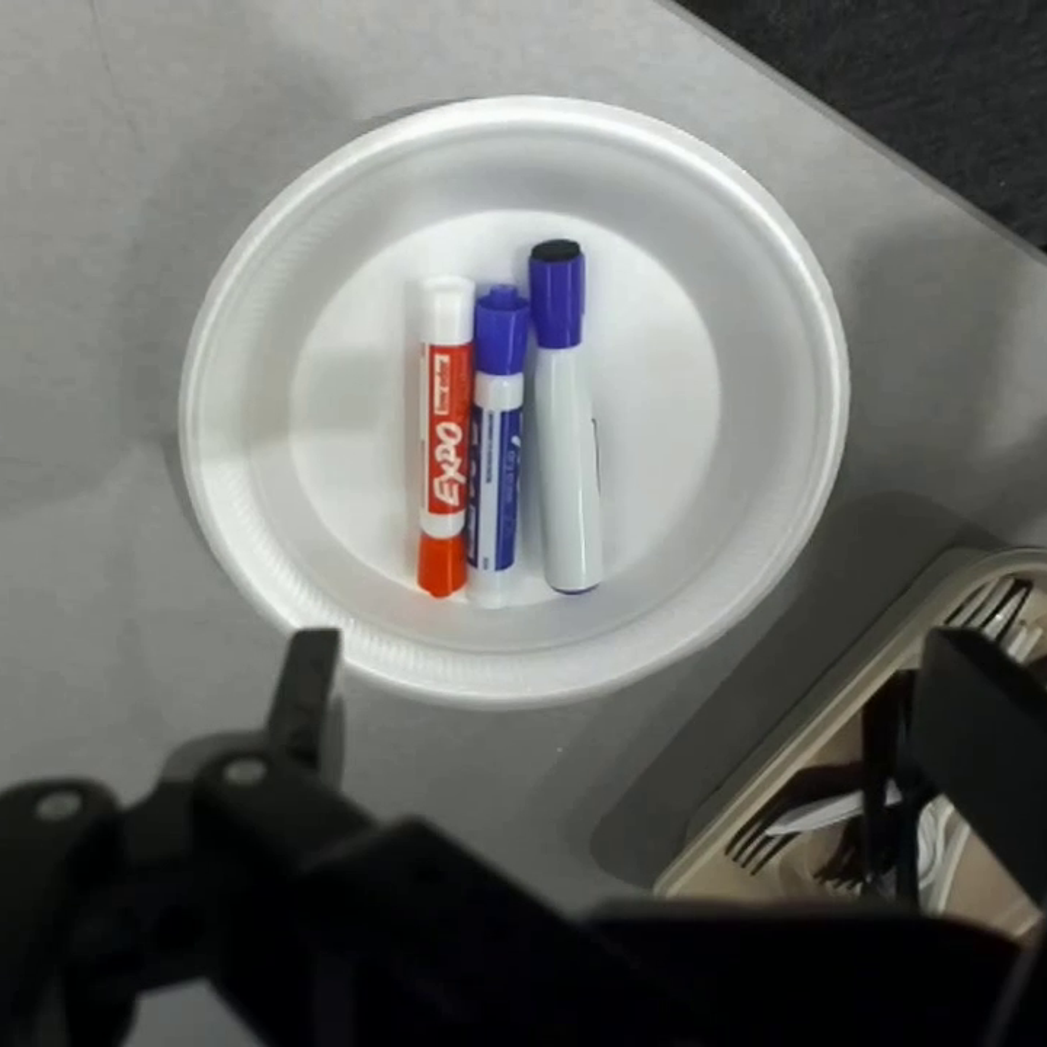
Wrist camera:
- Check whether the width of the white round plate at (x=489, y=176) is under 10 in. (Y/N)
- Y
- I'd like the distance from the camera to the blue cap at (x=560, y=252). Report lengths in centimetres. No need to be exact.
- 34 cm
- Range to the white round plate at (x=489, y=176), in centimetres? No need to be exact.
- 33 cm
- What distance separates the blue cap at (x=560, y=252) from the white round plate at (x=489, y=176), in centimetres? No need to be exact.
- 3 cm
